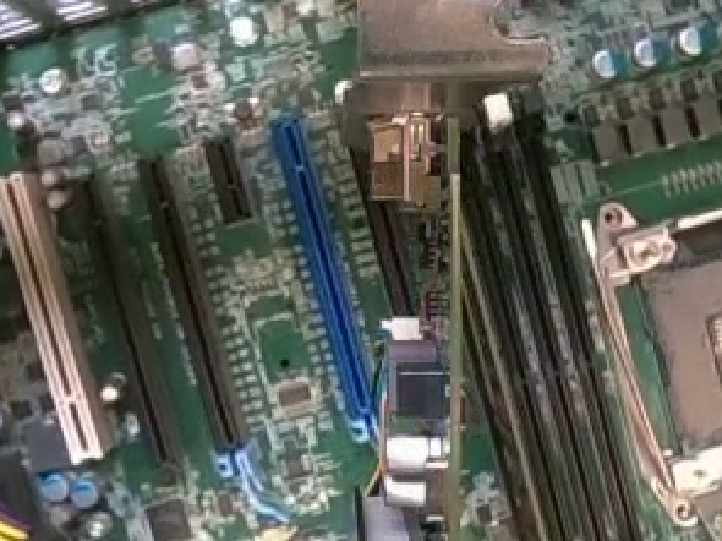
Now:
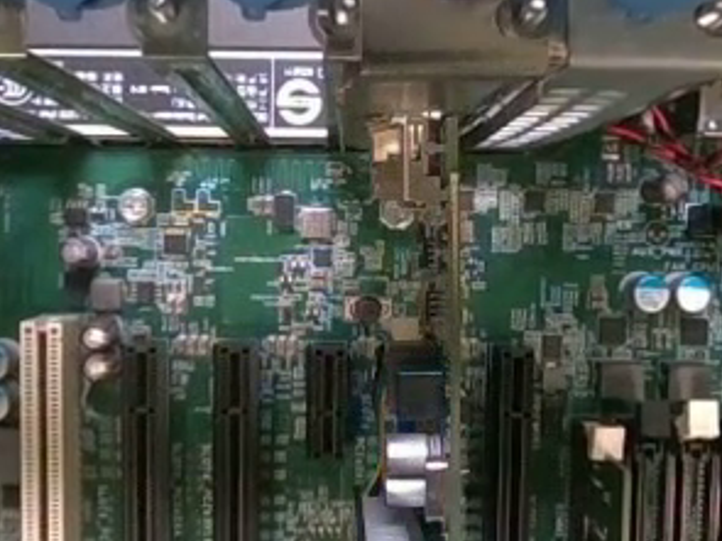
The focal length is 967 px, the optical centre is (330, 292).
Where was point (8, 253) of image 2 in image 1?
out of view
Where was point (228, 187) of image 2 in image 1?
[117, 49]
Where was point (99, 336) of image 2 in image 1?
[51, 177]
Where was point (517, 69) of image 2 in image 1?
out of view
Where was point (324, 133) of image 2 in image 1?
out of view
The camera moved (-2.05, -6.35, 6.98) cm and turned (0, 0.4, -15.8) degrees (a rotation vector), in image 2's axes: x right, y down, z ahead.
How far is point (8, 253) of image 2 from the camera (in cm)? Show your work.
Match in image 1: out of view, so can't triangulate
Depth by eye ≈ 21.8 cm
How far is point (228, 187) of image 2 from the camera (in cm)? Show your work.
Match in image 1: (117, 49)
Lens distortion: small
Without the rotation = (117, 49) rotated by (0, -0.4, 15.8) degrees = (184, -1)
Disparity in y = -1 − 187 = -188 px
Pixels from centre = -1 − 292 = -293 px
Depth = (focal length × move down − pixels from centre × move ahead) ÷ disparity = (967 × (-6.35) − (-293) × 6.98) ÷ (-188) = (-6140.45 − (-2045.14)) ÷ (-188) = -4095.31 ÷ (-188) = 21.8 cm
